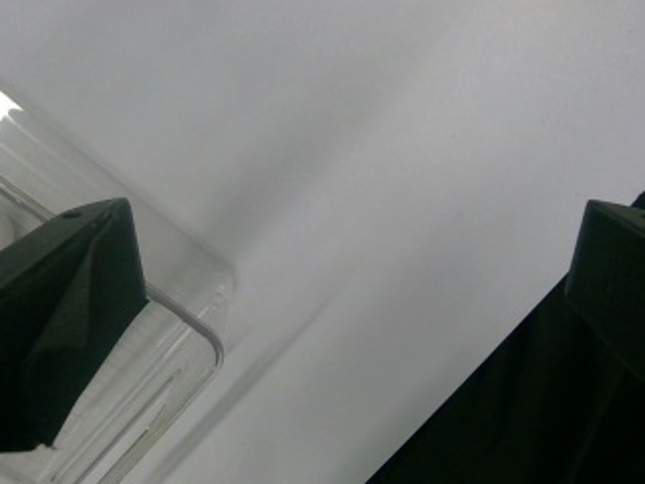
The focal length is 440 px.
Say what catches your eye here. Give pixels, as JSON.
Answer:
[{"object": "clear plastic tray", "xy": [202, 337]}]

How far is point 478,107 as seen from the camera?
204mm

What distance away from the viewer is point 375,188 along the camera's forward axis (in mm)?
207

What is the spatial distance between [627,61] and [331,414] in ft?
0.763

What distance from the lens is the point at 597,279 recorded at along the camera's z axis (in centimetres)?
8.2

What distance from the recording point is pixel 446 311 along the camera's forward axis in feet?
0.744

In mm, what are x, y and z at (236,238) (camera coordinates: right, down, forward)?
(-39, -1, 203)

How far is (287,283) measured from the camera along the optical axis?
211mm

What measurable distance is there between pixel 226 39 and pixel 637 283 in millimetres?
172

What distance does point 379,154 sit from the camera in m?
0.203

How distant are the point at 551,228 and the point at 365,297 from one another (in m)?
0.104

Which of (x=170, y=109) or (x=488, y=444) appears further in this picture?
(x=488, y=444)

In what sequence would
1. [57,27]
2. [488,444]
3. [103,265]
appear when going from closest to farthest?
1. [103,265]
2. [57,27]
3. [488,444]

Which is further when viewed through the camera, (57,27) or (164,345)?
(164,345)

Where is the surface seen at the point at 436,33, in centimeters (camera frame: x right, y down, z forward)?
(5.1, -9.4, 19.4)

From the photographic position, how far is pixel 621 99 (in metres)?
0.213

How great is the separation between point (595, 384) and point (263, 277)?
0.683ft

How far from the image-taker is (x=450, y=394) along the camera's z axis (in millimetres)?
239
